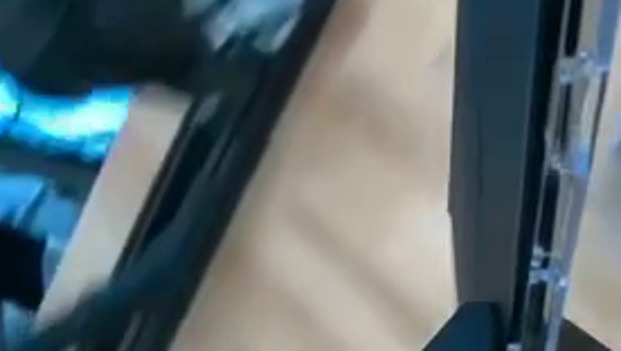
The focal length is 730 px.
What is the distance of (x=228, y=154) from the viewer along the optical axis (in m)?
0.49

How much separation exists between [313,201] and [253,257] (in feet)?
0.20

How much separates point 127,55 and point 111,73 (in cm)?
1.3

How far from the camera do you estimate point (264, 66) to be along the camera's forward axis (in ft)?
1.58

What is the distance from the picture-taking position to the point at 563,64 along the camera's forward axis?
7.5cm

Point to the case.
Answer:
[520,84]

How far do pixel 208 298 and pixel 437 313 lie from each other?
0.19 metres

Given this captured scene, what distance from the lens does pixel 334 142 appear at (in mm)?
446

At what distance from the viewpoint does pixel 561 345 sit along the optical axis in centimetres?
8.2

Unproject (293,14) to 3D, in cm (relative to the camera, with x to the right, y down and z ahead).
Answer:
(-0.8, -10.0, 47.6)

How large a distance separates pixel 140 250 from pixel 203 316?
71mm

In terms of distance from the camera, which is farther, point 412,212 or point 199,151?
point 199,151

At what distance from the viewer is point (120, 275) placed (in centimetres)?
51.0

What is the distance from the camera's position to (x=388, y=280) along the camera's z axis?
0.39 m

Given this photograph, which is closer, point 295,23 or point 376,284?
point 376,284

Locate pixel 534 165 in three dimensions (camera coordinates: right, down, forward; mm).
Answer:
(25, -1, 80)

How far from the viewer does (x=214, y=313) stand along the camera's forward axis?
490 millimetres

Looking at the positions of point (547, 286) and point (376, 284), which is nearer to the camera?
point (547, 286)
